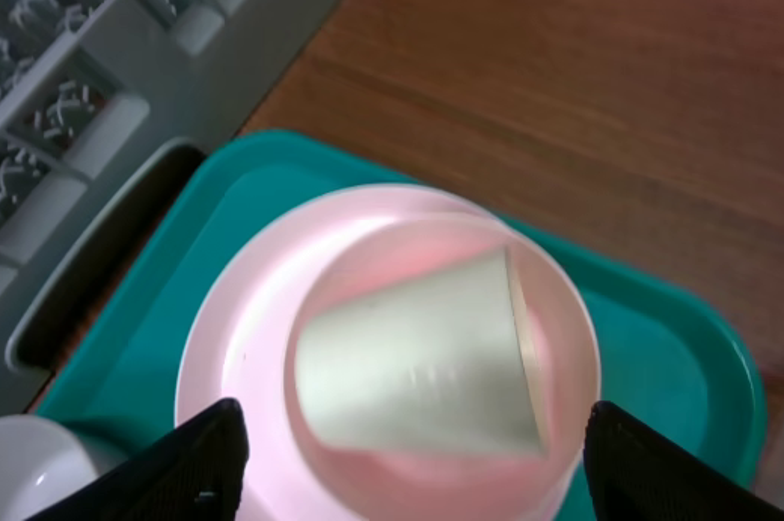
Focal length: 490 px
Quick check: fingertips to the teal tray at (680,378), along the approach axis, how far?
Around 96mm to go.
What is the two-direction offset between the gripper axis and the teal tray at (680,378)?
It's 114mm to the right and 67mm down.
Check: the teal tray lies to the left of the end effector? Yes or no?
No
